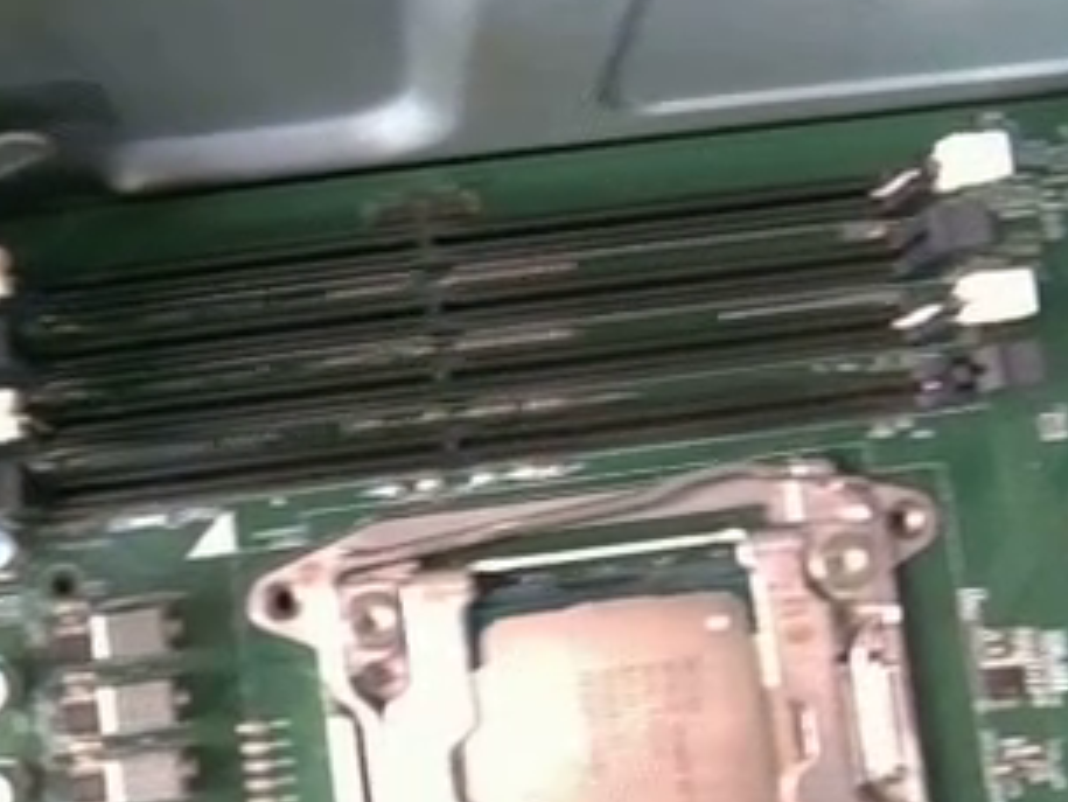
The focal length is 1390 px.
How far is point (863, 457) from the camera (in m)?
0.209
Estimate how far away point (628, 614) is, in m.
0.198
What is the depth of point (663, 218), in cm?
21.0
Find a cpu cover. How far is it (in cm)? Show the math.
Location: (866, 705)
Opposite edges: (332, 787), (911, 703)
Apparent size = sqrt((911 - 332)^2 + (787 - 703)^2) = 585 px
Real size ≈ 8.5 cm
Distance from the camera = focal length * real size / apparent size = 1390 * 8.5 / 585 = 20.2 cm
